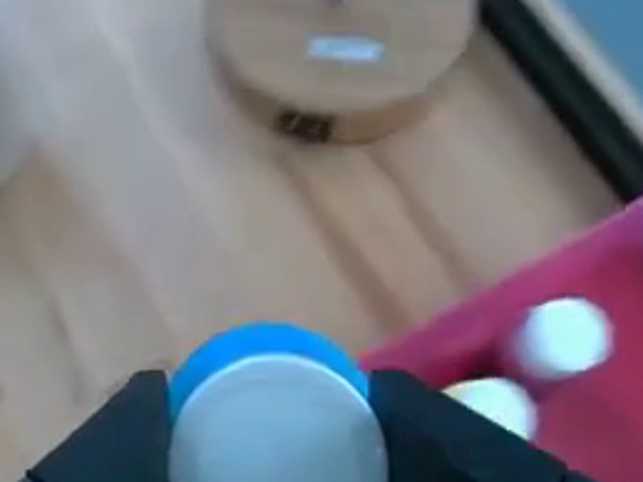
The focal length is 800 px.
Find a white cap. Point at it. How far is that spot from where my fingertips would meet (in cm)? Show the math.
Where the fingertips would meet: at (281, 396), depth ≈ 10.9 cm
White cap: at (562, 346), depth ≈ 28.5 cm
Forward = object depth − fingertip depth = 28.5 − 10.9 = 17.6 cm
Right of the fingertips ≈ 11.7 cm
Down from the fingertips ≈ 1.2 cm
Distance = √(forward² + right² + down²) = √(17.6² + 11.7² + 1.2²) = 21.2 cm
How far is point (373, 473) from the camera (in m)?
0.09
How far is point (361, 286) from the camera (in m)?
0.40
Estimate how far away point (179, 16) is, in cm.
46.0
